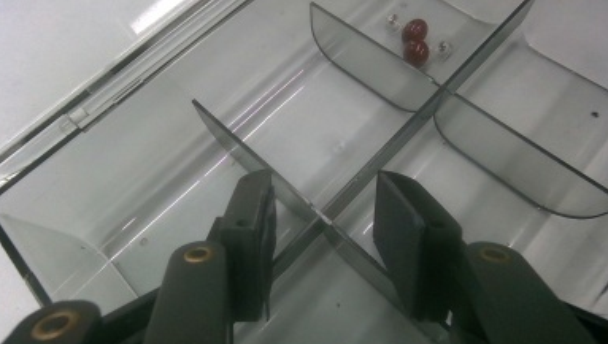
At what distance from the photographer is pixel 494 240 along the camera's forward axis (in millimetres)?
118

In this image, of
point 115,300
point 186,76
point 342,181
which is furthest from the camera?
point 186,76

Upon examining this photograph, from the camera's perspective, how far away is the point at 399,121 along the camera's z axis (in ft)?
0.45

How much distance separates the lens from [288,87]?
0.477ft

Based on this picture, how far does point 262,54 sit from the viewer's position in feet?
0.50

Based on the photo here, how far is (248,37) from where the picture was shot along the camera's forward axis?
0.515ft

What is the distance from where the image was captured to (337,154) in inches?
5.23

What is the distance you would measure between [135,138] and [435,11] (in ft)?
0.47

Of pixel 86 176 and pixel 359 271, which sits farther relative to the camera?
pixel 86 176

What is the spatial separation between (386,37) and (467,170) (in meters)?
0.07

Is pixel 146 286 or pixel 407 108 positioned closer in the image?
pixel 146 286

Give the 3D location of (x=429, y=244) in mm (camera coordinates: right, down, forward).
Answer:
(23, 13, 63)

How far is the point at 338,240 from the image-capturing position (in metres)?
0.11

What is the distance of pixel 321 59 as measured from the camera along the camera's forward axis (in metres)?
0.15

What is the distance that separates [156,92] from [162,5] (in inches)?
2.15

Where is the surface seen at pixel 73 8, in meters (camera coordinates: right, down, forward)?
(-0.119, -0.085, 0.174)

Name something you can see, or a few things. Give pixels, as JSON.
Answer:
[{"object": "thin divider", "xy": [399, 133]}]

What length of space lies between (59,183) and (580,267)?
191 millimetres
